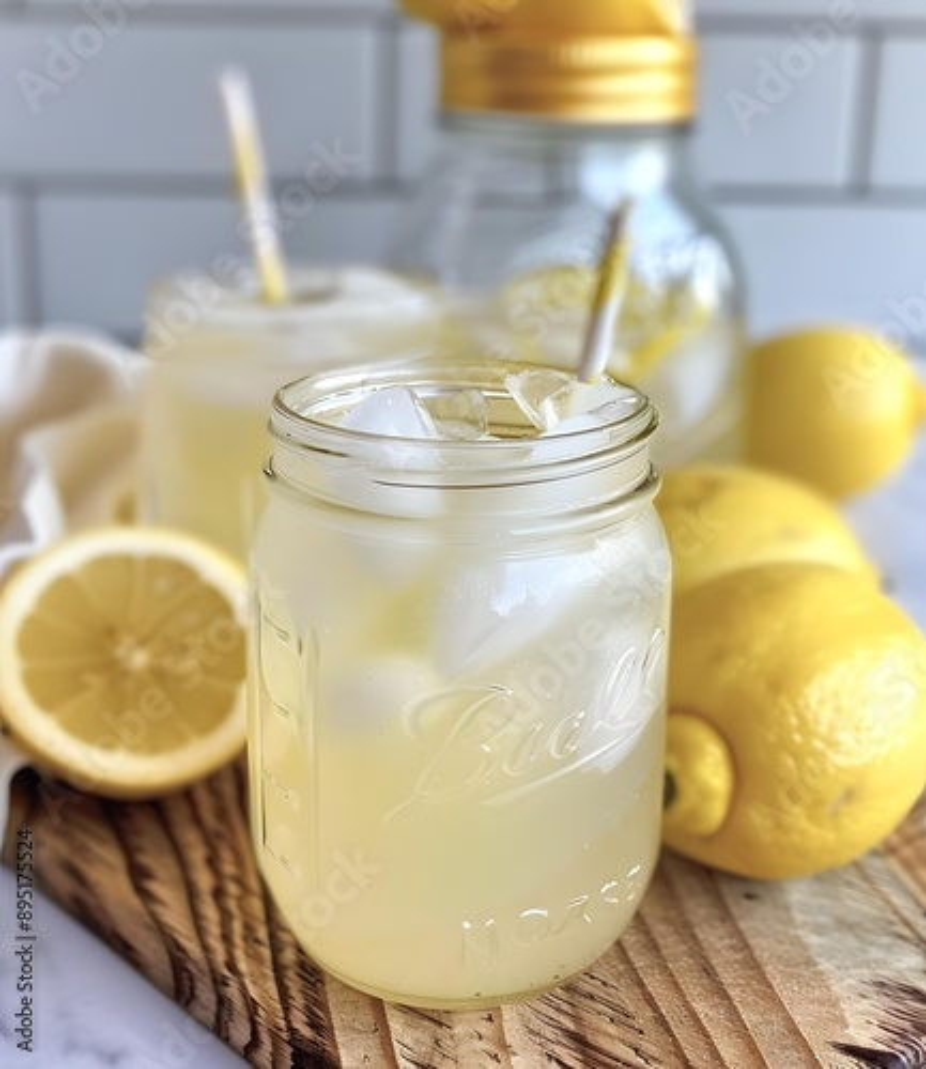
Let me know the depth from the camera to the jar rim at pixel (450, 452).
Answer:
I'd estimate 45.8 cm.
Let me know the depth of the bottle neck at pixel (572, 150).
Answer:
I'd estimate 71.3 cm.
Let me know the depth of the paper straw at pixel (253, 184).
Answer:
I'd estimate 66.9 cm.
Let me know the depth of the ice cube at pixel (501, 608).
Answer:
I'd estimate 46.4 cm.
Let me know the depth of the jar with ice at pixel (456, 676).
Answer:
I'd estimate 46.5 cm.
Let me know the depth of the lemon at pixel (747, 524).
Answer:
I'd estimate 57.6 cm.
